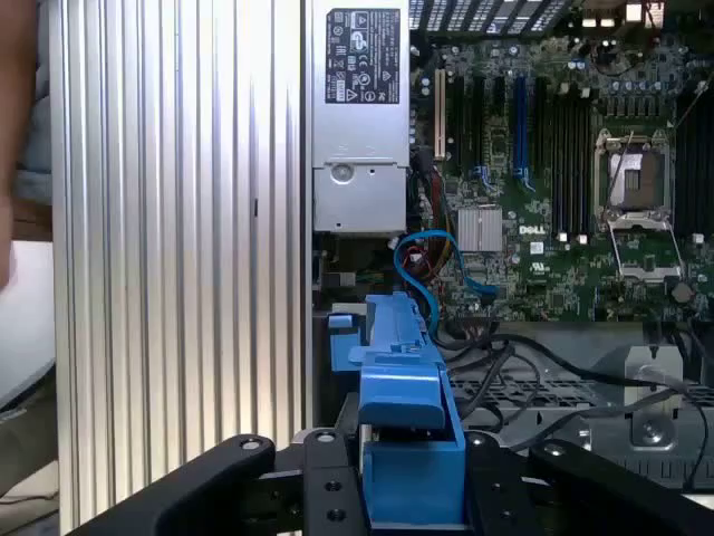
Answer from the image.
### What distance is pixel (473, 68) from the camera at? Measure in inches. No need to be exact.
about 17 in

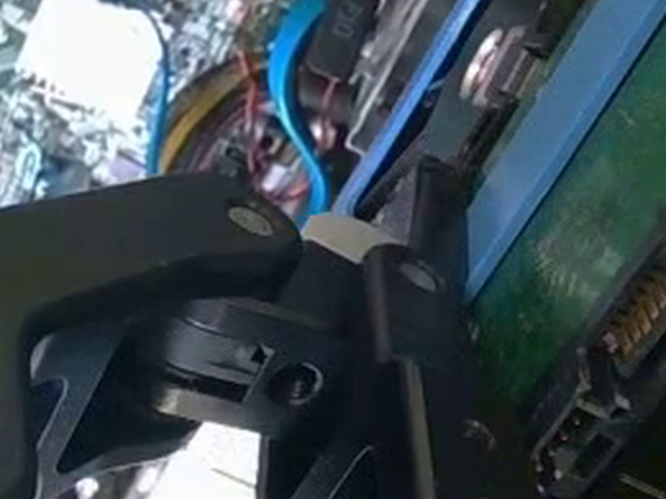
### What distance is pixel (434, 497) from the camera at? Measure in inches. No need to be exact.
about 3 in

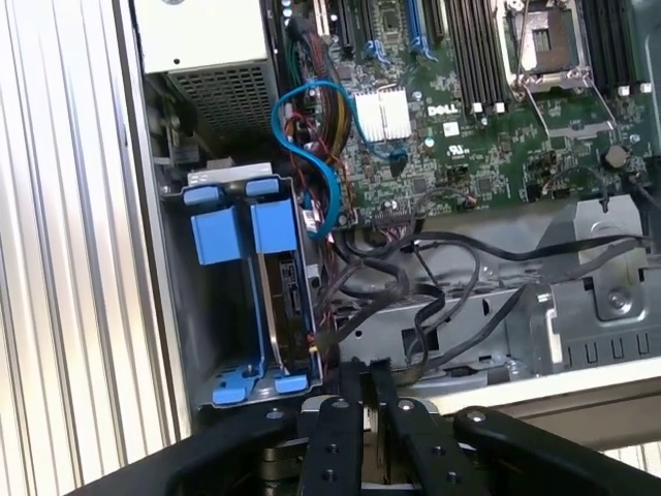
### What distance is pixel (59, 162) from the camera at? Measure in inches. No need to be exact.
about 14 in

